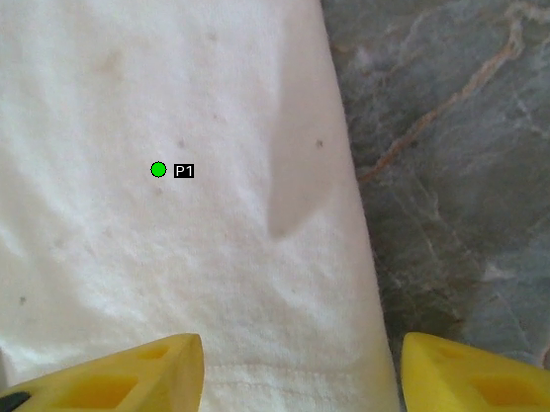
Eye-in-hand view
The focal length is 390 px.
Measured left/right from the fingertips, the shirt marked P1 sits 1.5 inches left.
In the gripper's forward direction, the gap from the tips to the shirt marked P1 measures 1.1 inches.
